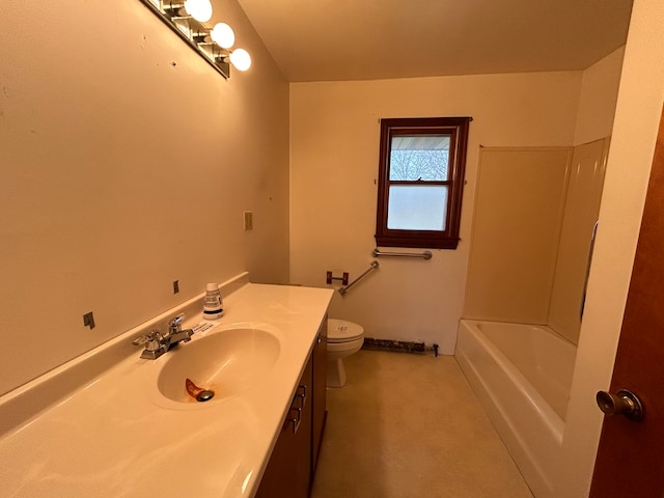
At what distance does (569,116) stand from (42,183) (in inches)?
114

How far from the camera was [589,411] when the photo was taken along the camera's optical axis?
2.61ft

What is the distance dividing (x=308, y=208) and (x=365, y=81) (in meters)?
1.12

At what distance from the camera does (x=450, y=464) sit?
4.54 ft

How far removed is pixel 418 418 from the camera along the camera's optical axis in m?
1.68

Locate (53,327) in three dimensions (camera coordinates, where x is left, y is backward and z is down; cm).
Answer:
(66, -63, 18)

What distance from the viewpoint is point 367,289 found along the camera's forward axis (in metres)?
2.42

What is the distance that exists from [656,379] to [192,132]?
1.49 m

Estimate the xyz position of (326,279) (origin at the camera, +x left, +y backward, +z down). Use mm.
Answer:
(53, -2467, 282)

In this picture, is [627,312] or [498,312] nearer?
[627,312]

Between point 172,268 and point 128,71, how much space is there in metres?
0.64

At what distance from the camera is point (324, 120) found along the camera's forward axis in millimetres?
2248

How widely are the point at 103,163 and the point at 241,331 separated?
2.24 feet

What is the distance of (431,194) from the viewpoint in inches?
88.4

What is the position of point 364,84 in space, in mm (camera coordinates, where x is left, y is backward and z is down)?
(-263, -2160, -1325)

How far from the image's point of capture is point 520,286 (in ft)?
7.23

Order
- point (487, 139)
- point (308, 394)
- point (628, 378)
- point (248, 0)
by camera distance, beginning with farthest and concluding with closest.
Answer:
point (487, 139)
point (248, 0)
point (308, 394)
point (628, 378)

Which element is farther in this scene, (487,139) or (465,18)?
(487,139)

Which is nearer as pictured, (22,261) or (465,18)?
(22,261)

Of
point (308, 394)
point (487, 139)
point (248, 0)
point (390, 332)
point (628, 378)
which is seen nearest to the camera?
point (628, 378)

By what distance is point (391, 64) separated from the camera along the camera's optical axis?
192 cm

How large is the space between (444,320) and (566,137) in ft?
5.53

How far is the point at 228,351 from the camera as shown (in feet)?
3.36
